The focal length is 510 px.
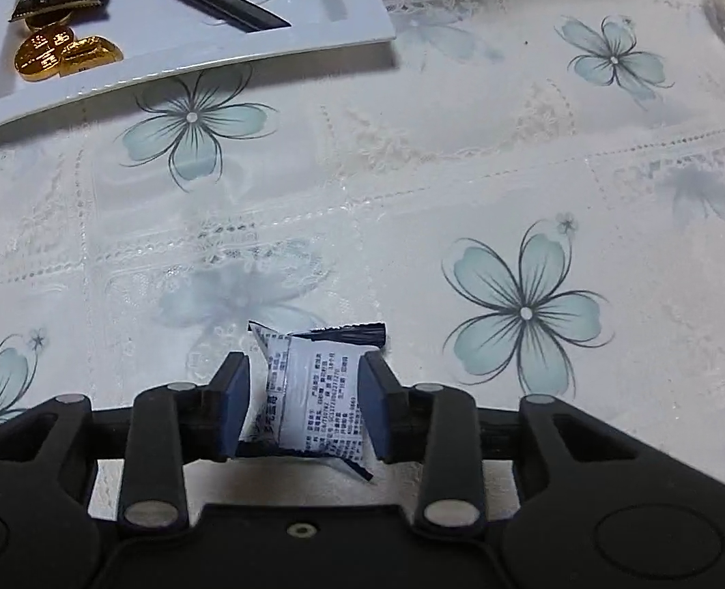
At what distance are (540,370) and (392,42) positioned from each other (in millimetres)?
187

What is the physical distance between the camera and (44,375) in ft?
0.641

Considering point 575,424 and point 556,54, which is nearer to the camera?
point 575,424

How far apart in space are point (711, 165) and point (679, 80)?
0.064 m

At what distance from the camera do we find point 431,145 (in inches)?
9.42

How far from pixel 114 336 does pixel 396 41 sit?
8.33 inches

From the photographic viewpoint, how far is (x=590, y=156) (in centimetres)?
24.3

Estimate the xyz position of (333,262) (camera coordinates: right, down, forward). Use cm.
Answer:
(-1.2, -1.4, 21.9)

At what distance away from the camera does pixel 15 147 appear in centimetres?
22.6

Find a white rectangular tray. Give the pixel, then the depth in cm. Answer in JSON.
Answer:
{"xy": [340, 6], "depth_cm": 24.5}

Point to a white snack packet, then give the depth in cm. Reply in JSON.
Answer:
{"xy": [317, 402], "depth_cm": 17.7}

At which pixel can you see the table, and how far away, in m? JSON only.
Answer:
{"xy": [368, 156], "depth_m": 0.235}

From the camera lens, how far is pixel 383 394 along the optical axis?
0.118 m

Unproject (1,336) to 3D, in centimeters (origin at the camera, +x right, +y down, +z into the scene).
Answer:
(-17.0, 2.4, 19.8)

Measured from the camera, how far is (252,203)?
0.224 meters

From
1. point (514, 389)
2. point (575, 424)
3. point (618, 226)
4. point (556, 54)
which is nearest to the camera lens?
point (575, 424)

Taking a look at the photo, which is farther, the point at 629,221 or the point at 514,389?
the point at 629,221

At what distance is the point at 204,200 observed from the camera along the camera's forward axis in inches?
8.80

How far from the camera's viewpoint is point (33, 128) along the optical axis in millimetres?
230

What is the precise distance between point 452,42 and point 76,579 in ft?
0.950
